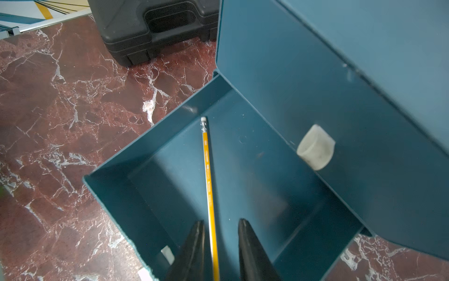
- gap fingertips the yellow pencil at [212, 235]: 9.1 centimetres.
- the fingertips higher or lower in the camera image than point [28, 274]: Higher.
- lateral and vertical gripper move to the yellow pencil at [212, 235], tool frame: 0.9 centimetres left, 7.8 centimetres down.
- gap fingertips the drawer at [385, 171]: 9.4 centimetres.
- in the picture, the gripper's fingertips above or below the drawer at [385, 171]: Below.
